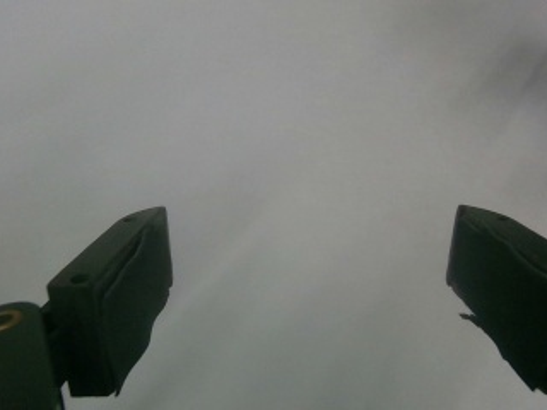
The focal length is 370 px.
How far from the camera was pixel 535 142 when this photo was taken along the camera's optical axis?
0.910ft

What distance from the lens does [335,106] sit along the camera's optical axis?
9.34 inches

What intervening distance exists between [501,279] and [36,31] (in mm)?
242

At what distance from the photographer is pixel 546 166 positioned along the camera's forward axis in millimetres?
270

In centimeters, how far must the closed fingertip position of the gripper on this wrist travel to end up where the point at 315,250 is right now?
8.4

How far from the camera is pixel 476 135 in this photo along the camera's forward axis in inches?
10.33

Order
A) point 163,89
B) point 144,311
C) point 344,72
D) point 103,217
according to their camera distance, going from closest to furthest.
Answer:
point 144,311
point 103,217
point 163,89
point 344,72

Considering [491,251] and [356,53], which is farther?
[356,53]

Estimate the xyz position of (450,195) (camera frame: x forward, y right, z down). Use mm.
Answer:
(235, 112, -6)

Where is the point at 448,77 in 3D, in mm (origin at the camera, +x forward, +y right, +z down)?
(279, 133, -96)

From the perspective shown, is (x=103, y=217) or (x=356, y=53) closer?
(x=103, y=217)

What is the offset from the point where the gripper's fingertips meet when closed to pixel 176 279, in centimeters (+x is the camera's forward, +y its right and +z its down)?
(5.7, -5.4, 2.7)

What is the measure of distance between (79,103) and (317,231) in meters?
0.141

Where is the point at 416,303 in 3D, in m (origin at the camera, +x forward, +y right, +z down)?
(0.199, 0.077, 0.053)

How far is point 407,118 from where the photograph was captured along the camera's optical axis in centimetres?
25.1

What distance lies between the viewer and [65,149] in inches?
7.10

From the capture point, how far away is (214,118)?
0.210 m

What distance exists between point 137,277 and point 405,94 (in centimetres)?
23.7

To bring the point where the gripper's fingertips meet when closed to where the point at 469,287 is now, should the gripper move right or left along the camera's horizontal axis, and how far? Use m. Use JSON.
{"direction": "right", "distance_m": 0.037}

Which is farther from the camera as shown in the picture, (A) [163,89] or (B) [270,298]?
(A) [163,89]

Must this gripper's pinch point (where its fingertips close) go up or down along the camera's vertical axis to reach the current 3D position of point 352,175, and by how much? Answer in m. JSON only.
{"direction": "up", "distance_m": 0.025}

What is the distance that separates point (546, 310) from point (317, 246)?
13.1 centimetres

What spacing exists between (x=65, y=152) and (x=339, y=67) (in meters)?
0.177

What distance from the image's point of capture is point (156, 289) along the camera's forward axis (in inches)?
3.39

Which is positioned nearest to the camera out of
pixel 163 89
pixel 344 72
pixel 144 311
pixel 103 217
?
pixel 144 311

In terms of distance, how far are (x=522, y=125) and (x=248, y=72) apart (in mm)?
212

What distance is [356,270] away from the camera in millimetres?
197
